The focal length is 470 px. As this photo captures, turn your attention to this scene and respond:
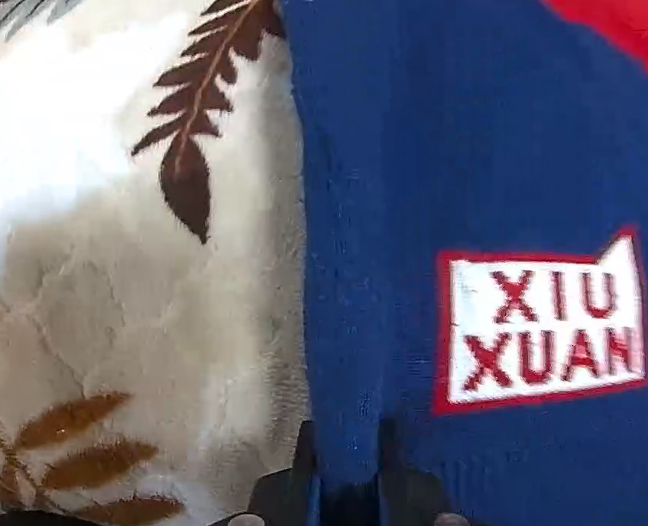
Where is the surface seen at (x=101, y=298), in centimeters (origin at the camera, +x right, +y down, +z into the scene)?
(-6.1, 0.8, 11.9)

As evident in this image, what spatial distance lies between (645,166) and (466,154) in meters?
0.080

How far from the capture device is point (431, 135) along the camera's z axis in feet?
0.423

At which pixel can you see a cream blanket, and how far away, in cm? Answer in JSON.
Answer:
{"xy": [12, 211], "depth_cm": 11.8}

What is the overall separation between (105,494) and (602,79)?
0.760 ft

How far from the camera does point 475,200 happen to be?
12.3cm

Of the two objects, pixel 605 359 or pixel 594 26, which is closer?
pixel 605 359

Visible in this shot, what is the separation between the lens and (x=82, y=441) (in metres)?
0.111

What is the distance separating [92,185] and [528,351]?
0.425 feet

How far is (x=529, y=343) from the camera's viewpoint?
113 mm

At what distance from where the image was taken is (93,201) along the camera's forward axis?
12.3 centimetres

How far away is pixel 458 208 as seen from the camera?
0.121m

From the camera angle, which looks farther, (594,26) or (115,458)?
(594,26)

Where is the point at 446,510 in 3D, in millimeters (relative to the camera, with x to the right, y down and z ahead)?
(23, 46, 77)

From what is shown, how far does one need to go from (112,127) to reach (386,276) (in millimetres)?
95

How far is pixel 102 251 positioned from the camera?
0.121 meters

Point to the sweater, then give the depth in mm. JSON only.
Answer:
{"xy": [523, 135], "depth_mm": 135}

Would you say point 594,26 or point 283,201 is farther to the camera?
point 594,26

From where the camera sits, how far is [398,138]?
0.126m
